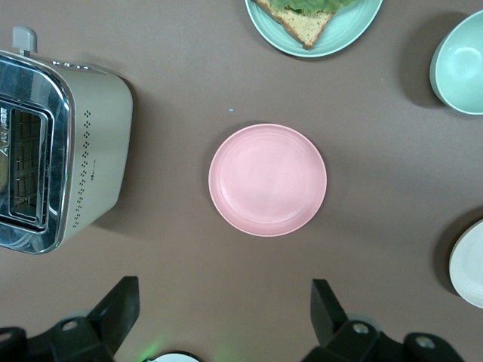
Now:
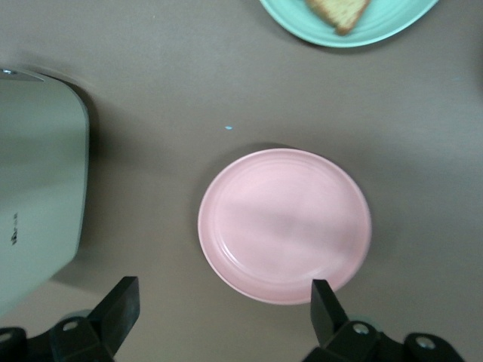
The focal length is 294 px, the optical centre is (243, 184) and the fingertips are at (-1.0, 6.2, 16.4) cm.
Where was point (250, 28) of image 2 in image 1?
[247, 42]
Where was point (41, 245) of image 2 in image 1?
[102, 187]
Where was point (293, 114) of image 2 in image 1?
[276, 101]
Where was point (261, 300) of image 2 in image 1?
[251, 234]
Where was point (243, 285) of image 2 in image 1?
[239, 223]
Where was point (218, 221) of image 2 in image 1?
[222, 176]
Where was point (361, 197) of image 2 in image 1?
[322, 160]
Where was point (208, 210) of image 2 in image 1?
[216, 168]
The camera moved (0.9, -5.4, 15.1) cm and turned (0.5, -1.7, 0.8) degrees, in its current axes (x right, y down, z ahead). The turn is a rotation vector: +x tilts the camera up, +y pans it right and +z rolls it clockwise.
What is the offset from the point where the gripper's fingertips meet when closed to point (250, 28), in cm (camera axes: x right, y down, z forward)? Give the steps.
In image 1: (247, 42)
Lens distortion: small
Without the rotation = (247, 42) rotated by (-0.5, 1.7, -0.8) degrees = (254, 45)
Shift in y = 45 - 28 = 17 px
Pixels from centre = 45 - 184 = -139 px
Depth = (focal length * move down - pixels from centre * move ahead) / shift = (294 * (-5.4) - (-139) * 15.1) / 17 = (-1587.6 - (-2098.9)) / 17 = 511.3 / 17 = 30.1 cm
Right of the camera ≈ 0.7 cm
Down from the camera ≈ -16.2 cm
From the fingertips = (right, down, depth) - fingertips = (0.7, -16.2, 30.1) - (-1.0, 6.2, 16.4) = (1.7, -22.4, 13.7) cm
Is that point where the fingertips would close? no
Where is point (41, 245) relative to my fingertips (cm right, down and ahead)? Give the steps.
In image 1: (102, 187)
Lens distortion: small
Without the rotation = (102, 187) rotated by (-0.5, 1.7, -0.8) degrees = (113, 191)
Shift in x = 113 - 41 = 72 px
Pixels from centre = 113 - 243 = -130 px
Depth = (focal length * move right - pixels from centre * move ahead) / shift = (294 * 0.9 - (-130) * 15.1) / 72 = (264.6 - (-1963)) / 72 = 2227.6 / 72 = 30.9 cm
Right of the camera ≈ -21.6 cm
Down from the camera ≈ 6.5 cm
From the fingertips = (right, down, depth) - fingertips = (-21.6, 6.5, 30.9) - (-1.0, 6.2, 16.4) = (-20.6, 0.3, 14.5) cm
Is that point where the fingertips would close? no
